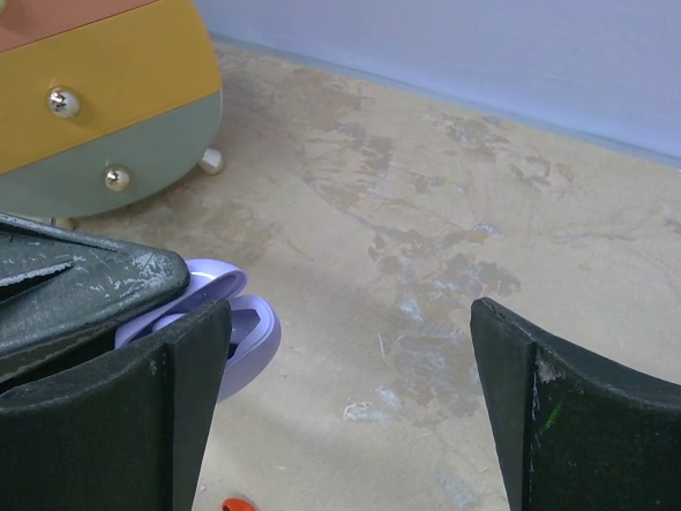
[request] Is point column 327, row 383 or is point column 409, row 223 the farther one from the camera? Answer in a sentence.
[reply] Point column 409, row 223 is the farther one.
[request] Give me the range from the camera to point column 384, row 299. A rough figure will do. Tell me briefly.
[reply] Approximately 36 cm.
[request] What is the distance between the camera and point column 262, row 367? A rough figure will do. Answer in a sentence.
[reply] It's about 17 cm away.
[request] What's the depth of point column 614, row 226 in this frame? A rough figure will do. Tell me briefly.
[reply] 38 cm from the camera.
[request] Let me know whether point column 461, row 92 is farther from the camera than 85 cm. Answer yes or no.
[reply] No.
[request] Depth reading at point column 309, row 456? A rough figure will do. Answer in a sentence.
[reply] I'd estimate 30 cm.
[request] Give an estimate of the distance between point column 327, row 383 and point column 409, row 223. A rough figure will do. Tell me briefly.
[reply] About 16 cm apart.
